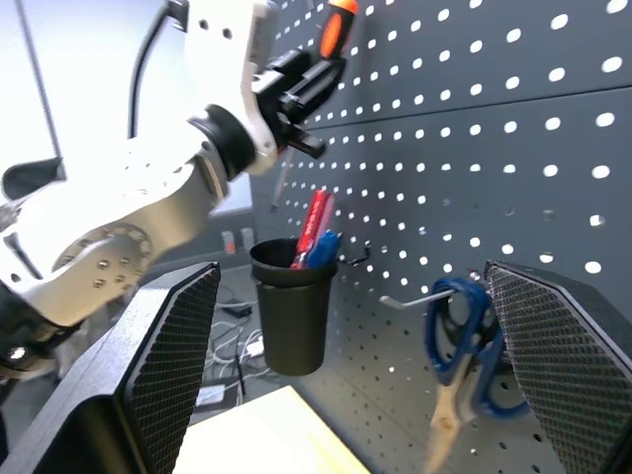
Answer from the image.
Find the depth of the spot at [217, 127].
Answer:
23.9 centimetres
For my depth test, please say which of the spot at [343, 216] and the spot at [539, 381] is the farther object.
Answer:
the spot at [343, 216]
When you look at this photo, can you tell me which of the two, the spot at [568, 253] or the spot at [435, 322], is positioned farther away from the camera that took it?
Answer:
the spot at [435, 322]
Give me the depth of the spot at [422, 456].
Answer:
35.9 centimetres
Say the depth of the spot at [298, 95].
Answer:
26.8 centimetres
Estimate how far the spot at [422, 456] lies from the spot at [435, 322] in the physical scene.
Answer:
17.1 centimetres
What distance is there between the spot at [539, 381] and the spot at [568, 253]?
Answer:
14.2 centimetres
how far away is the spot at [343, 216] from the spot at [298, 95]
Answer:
14.4 centimetres
